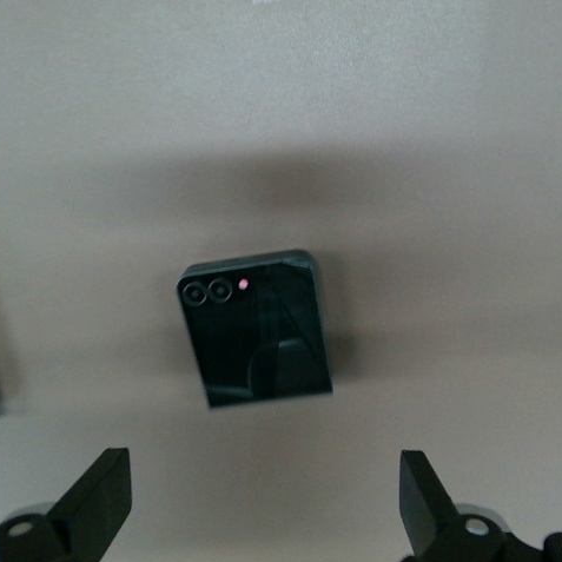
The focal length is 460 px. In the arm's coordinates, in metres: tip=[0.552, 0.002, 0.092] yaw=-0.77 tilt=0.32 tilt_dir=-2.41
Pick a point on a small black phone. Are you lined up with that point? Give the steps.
Small black phone: pixel (252, 315)
Where the gripper would land: (276, 352)
Offset right in the image ~ -0.011 m
Offset up in the image ~ 0.021 m
Image right, in the arm's axes = (cos(yaw), sin(yaw)) = (cos(-0.77), sin(-0.77)) = (0.718, -0.696)
Image up, in the arm's axes = (-sin(yaw), cos(yaw)) = (0.696, 0.718)
Move = offset right * image right + offset up * image up = -0.011 * (0.718, -0.696) + 0.021 * (0.696, 0.718) = (0.007, 0.023) m
Target = tip + move = (0.552, 0.002) + (0.007, 0.023) = (0.559, 0.025) m
Length of the move = sqrt(0.007**2 + 0.023**2) = 0.024 m
Lined up (within 0.02 m)? 0.024 >= 0.02, so no
